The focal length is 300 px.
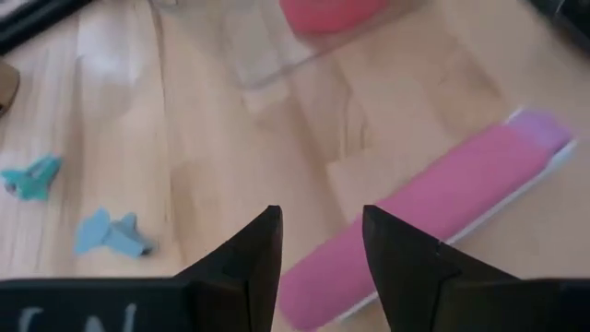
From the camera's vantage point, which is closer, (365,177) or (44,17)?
(365,177)

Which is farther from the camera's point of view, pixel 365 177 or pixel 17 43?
pixel 17 43

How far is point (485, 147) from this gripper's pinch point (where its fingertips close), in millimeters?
100

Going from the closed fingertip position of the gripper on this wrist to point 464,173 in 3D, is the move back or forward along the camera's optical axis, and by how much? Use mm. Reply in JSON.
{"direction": "forward", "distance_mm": 33}

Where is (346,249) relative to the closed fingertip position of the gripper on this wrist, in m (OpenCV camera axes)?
(0.012, 0.018, 0.027)

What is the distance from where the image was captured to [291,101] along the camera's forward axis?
0.273 meters

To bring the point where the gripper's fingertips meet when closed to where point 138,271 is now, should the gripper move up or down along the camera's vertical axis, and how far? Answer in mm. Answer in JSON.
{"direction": "down", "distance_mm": 69}

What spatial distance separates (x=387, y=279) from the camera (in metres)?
0.084

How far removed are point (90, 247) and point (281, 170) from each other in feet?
0.529

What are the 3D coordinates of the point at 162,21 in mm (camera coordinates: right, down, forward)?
(-180, -197, 395)

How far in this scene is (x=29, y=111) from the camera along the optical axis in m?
0.415

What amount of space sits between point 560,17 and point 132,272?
15.15 inches

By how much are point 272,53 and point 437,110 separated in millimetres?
170

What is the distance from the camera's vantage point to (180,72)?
34.1cm

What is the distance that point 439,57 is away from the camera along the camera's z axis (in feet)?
0.799

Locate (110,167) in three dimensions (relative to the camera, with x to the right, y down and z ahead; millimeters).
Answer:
(-200, -2, 317)

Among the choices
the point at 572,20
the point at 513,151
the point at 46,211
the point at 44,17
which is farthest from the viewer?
the point at 44,17

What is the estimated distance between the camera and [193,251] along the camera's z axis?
9.65 inches

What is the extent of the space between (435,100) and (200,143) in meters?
0.211

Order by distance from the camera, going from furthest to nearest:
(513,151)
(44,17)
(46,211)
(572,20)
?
(44,17), (46,211), (572,20), (513,151)

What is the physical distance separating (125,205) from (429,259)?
0.297m

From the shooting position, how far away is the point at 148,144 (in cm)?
31.2

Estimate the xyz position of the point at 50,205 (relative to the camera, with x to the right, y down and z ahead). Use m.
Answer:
(-0.271, 0.040, 0.323)

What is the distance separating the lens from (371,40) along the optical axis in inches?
10.71

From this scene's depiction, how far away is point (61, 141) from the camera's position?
0.362 metres

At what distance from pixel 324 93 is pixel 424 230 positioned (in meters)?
0.166

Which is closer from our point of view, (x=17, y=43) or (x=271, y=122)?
(x=271, y=122)
